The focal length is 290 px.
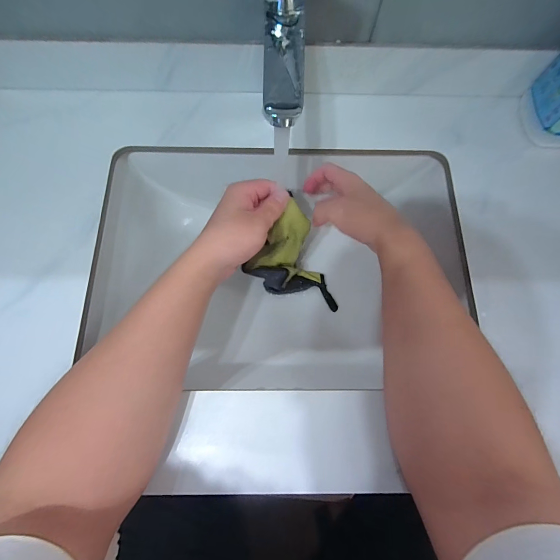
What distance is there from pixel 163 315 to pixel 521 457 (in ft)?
0.989

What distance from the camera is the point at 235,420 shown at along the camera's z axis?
295mm

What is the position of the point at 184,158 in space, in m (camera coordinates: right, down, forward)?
(-0.147, -0.187, 0.446)

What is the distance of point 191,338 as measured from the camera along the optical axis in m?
0.291

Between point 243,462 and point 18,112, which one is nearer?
point 243,462

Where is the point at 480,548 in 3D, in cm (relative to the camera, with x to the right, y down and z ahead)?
(13.1, 17.6, 19.0)

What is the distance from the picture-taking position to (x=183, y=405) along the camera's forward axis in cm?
29.4

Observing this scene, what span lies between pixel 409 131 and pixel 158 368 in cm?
43.2

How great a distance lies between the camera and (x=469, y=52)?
0.360 metres

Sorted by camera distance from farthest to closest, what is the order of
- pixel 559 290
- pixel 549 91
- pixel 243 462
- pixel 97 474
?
pixel 549 91, pixel 559 290, pixel 243 462, pixel 97 474

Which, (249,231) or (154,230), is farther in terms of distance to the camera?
(154,230)

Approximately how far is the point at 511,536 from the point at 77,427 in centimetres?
31.0

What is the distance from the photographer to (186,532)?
50.2cm

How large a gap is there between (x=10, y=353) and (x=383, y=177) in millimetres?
546

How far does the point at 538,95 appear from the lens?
14.68 inches

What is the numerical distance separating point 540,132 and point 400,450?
448mm

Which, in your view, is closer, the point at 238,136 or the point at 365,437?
the point at 365,437

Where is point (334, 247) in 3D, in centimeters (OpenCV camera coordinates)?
(9.3, -5.5, 48.9)

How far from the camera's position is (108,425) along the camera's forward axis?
0.230m

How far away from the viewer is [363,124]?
1.319ft

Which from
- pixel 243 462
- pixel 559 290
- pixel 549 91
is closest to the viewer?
pixel 243 462

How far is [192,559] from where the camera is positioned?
485 mm

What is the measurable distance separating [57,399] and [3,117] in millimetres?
379
